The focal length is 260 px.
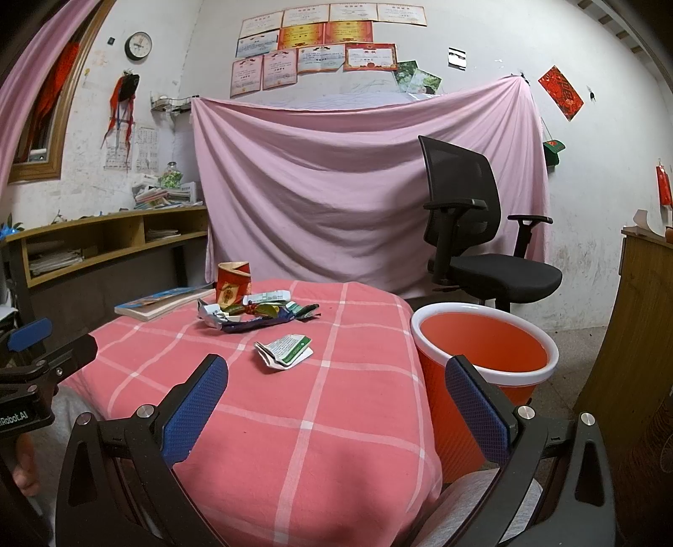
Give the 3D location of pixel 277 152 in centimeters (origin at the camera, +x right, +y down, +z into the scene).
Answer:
(-28.1, -64.3, 116.2)

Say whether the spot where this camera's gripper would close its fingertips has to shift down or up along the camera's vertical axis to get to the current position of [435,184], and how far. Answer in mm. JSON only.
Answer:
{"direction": "up", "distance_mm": 393}

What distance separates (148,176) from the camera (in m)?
1.025

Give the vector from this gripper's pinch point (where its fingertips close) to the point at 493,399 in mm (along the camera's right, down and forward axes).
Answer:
(53, 4, -61)

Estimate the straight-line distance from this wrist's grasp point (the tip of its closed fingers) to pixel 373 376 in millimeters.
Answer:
157

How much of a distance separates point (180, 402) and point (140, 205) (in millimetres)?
1414

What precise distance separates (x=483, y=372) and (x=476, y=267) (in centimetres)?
57.0

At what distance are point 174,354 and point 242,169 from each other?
3.748 ft

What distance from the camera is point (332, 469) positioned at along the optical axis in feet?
0.494

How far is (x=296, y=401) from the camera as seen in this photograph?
22.2cm

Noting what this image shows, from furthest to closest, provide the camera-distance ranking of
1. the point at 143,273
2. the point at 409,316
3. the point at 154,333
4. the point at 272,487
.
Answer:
1. the point at 143,273
2. the point at 409,316
3. the point at 154,333
4. the point at 272,487

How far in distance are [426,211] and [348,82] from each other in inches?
31.44

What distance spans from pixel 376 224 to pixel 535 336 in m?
0.903

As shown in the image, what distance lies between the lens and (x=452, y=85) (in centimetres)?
97.4

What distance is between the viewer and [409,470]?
15.3cm

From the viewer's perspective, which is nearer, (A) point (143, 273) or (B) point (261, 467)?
(B) point (261, 467)

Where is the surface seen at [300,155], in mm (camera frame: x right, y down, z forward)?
(-162, -612, 1157)

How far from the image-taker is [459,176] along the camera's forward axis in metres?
0.924

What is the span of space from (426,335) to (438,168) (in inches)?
28.84

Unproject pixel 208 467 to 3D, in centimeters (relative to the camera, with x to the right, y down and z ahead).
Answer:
(-9.3, 13.8, 13.7)

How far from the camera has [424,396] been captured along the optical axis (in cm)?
25.3

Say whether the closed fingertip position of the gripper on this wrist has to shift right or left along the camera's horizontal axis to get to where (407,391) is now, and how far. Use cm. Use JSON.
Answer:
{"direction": "right", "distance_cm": 7.6}

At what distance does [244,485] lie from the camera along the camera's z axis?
0.129 metres

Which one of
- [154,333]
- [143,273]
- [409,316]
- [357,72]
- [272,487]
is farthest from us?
[143,273]

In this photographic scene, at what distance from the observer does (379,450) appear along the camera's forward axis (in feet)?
0.555

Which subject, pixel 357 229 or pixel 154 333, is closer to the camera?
pixel 154 333
